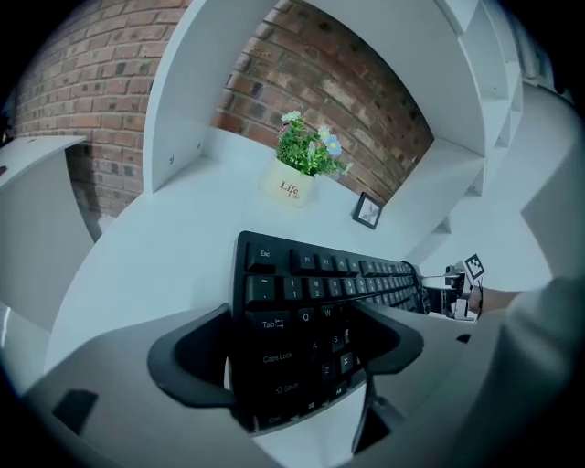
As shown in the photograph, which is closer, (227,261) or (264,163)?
(227,261)

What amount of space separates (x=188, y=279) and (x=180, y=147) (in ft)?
0.701

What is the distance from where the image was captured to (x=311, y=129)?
1.181 feet

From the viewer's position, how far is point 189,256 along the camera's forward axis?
0.393 ft

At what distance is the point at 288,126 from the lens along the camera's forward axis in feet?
0.718

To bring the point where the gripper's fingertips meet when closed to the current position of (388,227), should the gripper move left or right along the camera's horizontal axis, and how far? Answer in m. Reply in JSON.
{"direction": "right", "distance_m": 0.385}

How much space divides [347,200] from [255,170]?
336 millimetres

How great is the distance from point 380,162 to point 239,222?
0.592m

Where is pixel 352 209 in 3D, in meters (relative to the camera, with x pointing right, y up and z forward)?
(0.234, 0.098, 0.505)

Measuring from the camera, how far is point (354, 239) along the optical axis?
35.8cm

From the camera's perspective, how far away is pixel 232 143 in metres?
0.287

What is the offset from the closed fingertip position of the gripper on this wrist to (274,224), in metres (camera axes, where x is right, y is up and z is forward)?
(-0.037, 0.071, 0.119)

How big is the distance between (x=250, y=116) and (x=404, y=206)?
612mm

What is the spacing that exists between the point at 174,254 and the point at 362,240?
16.71 inches

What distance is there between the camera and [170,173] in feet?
0.550

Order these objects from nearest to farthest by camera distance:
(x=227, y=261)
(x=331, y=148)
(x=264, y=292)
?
(x=264, y=292)
(x=227, y=261)
(x=331, y=148)

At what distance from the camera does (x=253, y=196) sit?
0.258 m

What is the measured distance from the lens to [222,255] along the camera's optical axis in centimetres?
14.2

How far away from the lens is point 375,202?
508 millimetres

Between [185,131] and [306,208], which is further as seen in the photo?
[306,208]

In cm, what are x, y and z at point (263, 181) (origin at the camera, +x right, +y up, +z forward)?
(-6.0, 11.3, 27.7)

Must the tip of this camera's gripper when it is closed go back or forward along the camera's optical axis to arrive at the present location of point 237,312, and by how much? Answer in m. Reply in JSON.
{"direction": "back", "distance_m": 0.029}

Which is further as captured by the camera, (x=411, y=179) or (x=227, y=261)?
(x=411, y=179)

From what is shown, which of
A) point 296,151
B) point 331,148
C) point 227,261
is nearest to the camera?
point 227,261

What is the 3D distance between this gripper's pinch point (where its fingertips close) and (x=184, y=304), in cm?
9.8

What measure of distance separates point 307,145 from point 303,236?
0.540 feet

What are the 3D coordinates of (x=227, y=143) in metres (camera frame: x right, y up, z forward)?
(-0.159, 0.223, 0.284)
